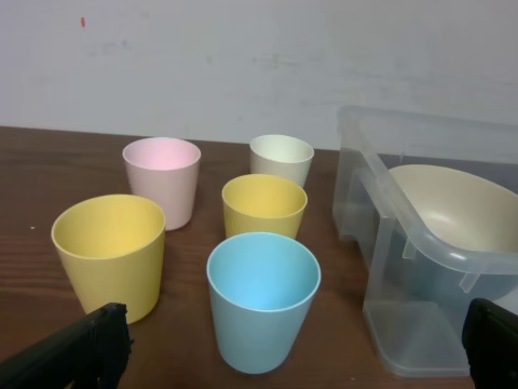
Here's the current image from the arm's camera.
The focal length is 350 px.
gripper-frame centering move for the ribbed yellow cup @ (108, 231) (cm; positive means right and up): [-15.1, -8.4]
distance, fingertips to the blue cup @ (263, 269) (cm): 18.4
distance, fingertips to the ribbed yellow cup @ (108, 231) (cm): 24.8
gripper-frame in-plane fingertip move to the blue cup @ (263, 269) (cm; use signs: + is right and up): [-2.0, -10.2]
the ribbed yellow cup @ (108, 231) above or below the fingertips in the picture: above
